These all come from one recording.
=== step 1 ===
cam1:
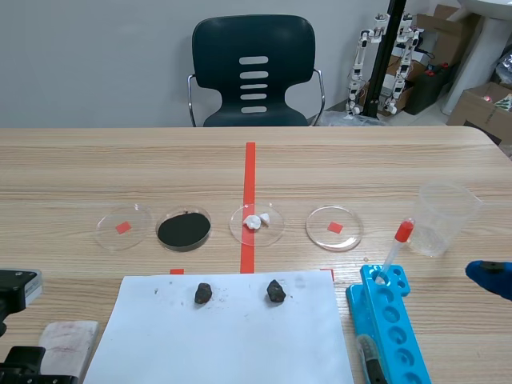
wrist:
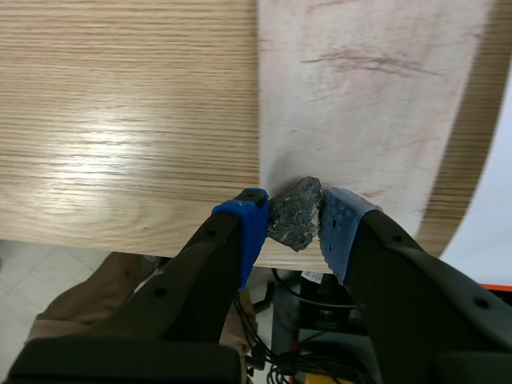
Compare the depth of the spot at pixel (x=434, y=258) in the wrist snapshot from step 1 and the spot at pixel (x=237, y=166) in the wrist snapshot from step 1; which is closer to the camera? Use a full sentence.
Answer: Of the spot at pixel (x=434, y=258) in the wrist snapshot from step 1 and the spot at pixel (x=237, y=166) in the wrist snapshot from step 1, the camera is closer to the spot at pixel (x=434, y=258) in the wrist snapshot from step 1.
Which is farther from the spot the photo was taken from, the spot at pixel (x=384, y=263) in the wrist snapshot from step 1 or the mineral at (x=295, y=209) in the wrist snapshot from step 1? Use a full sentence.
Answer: Ranking the spot at pixel (x=384, y=263) in the wrist snapshot from step 1 and the mineral at (x=295, y=209) in the wrist snapshot from step 1 by depth, the farther comes out as the mineral at (x=295, y=209) in the wrist snapshot from step 1.
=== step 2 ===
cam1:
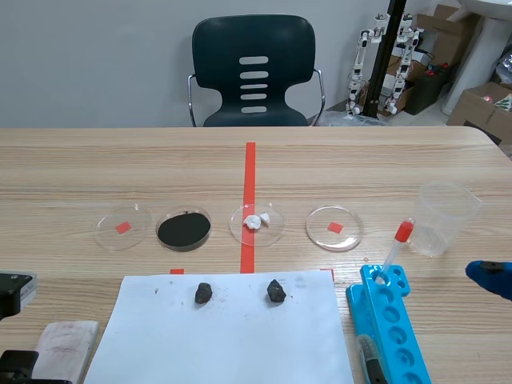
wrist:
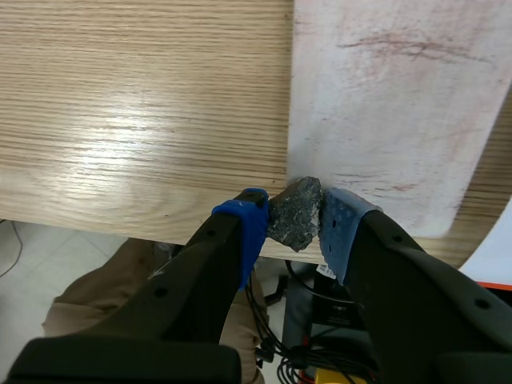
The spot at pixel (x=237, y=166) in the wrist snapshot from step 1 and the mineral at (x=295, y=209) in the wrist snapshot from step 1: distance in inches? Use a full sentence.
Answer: A straight line from the spot at pixel (x=237, y=166) in the wrist snapshot from step 1 to the mineral at (x=295, y=209) in the wrist snapshot from step 1 would be 1.3 inches long.
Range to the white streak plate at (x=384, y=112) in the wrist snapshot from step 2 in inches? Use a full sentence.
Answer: In camera coordinates, the white streak plate at (x=384, y=112) in the wrist snapshot from step 2 has a depth of 4.0 inches.
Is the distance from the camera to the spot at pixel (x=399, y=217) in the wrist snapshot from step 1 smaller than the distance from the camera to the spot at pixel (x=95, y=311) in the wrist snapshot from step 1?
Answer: Yes
